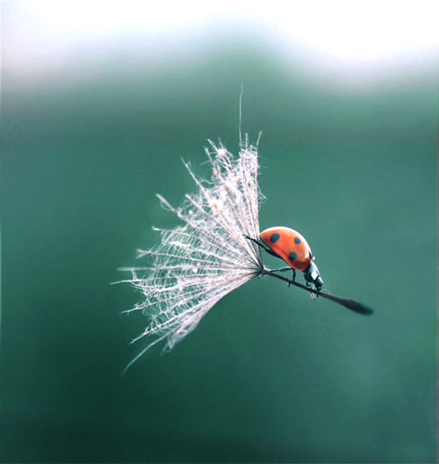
[INFO] depth to the point at (226, 224): 5.1 centimetres.
[INFO] depth to the ladybug at (291, 253): 4.8 centimetres.
[INFO] depth to the dandelion seed at (216, 251): 5.0 centimetres.
[INFO] depth to the point at (214, 199): 5.1 centimetres.
[INFO] depth to the point at (258, 163): 5.3 centimetres.
[INFO] depth to the point at (194, 214): 5.1 centimetres.
[INFO] 3D dist the dandelion seed at (216, 251) to the ladybug at (291, 253): 0.7 centimetres.
